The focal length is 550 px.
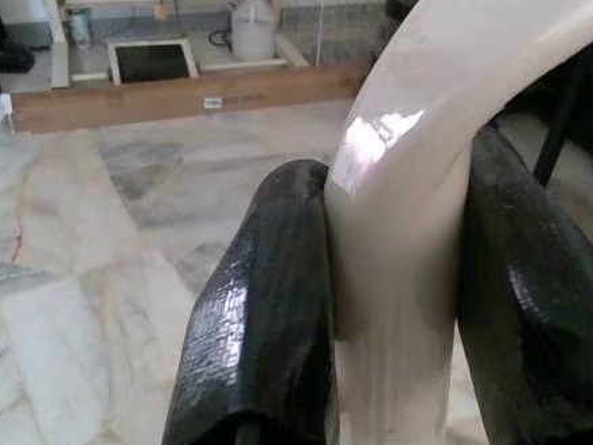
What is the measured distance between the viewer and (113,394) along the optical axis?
916mm

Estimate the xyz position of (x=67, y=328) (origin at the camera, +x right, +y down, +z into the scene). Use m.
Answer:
(-0.410, 0.190, 1.009)

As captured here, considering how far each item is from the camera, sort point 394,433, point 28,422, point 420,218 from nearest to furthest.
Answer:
point 420,218 → point 394,433 → point 28,422

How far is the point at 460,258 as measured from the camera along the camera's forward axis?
0.074 metres

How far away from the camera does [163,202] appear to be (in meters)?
1.290

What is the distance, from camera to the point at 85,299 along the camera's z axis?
106.0 centimetres

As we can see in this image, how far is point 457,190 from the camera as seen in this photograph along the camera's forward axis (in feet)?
0.226

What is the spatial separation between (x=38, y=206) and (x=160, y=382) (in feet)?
1.875

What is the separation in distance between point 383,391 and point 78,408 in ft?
3.026

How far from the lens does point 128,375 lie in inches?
37.13

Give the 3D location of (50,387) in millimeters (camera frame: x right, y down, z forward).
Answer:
(-400, 268, 921)

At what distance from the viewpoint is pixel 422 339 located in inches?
3.30

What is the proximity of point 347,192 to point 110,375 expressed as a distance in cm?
96.2

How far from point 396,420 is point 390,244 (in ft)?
0.140

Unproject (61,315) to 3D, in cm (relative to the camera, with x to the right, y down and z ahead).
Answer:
(-43.1, 16.9, 102.8)

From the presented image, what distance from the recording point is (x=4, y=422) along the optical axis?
87.8 cm

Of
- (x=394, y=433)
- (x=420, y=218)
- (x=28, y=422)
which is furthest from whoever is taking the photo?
(x=28, y=422)

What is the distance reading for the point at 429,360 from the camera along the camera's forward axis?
0.089m

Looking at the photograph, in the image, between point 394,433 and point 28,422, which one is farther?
point 28,422

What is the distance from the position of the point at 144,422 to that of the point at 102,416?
6.8 centimetres

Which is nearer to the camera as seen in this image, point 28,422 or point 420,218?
point 420,218
